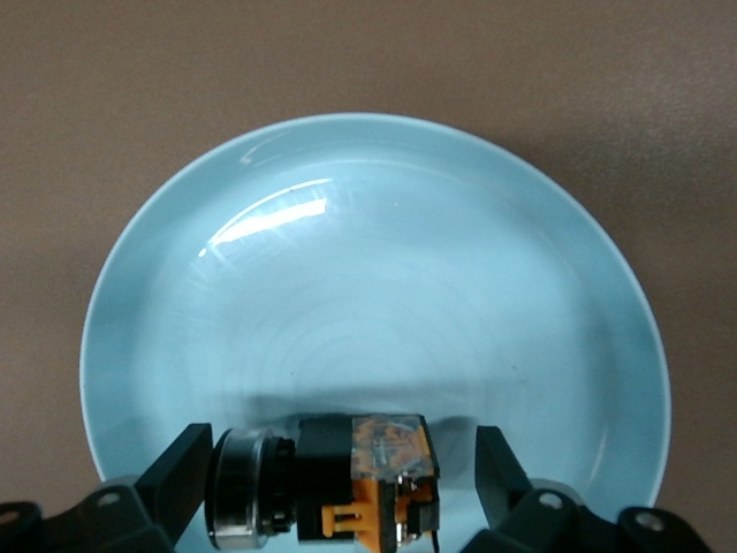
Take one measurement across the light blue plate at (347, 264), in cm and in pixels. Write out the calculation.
Physical size ~ 17.6 cm
Opposite edges: (105, 265), (668, 387)
Size in the image = sqrt((668 - 105)**2 + (387 - 265)**2) = 576 px
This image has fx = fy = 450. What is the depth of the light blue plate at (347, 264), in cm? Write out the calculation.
Depth = focal length * physical size / size in the image = 450 * 17.6 / 576 = 13.8 cm
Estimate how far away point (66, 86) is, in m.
0.153
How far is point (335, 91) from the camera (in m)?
0.143
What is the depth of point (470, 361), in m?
0.147
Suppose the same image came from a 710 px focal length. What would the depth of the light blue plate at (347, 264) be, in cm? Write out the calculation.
Depth = focal length * physical size / size in the image = 710 * 17.6 / 576 = 21.7 cm
